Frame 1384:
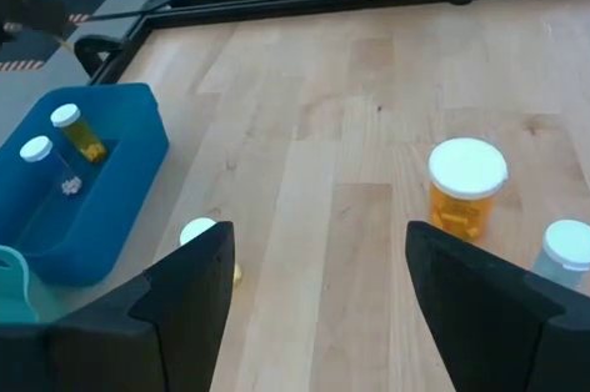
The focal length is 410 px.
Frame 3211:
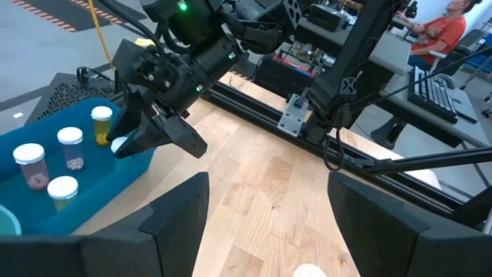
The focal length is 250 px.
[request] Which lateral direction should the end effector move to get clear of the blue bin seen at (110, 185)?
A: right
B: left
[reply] A
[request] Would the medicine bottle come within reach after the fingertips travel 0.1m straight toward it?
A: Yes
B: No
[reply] B
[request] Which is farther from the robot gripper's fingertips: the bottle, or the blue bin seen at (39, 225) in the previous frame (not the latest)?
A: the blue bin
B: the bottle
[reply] A
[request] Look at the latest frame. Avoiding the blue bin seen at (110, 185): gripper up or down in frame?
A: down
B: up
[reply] B
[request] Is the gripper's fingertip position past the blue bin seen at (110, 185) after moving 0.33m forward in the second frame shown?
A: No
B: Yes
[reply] B
